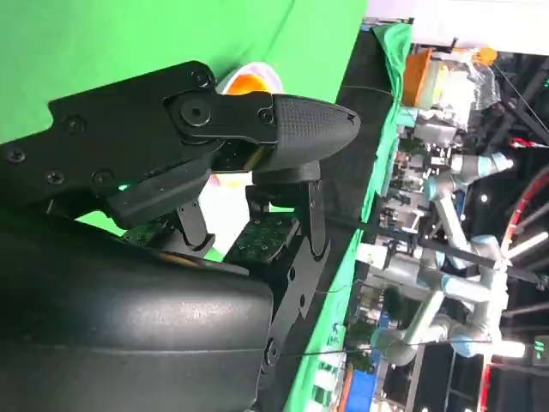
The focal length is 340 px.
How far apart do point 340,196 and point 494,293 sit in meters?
0.659

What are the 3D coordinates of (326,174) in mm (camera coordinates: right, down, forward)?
(172, -98, 1116)

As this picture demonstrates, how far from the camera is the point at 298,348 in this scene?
88.2cm

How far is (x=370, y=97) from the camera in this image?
1.134 metres

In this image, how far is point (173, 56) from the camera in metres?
0.257

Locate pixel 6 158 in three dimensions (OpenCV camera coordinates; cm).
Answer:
(-5.1, -0.9, 6.2)

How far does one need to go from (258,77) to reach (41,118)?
202 millimetres

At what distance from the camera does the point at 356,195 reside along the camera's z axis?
42.28 inches

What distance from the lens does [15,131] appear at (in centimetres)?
17.4

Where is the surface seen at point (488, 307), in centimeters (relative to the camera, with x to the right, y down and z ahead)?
(76.0, 36.9, 118.0)

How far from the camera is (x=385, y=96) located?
112.1cm

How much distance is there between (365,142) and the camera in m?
1.114

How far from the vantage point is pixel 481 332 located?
118.9 centimetres

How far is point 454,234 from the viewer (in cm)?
119.4
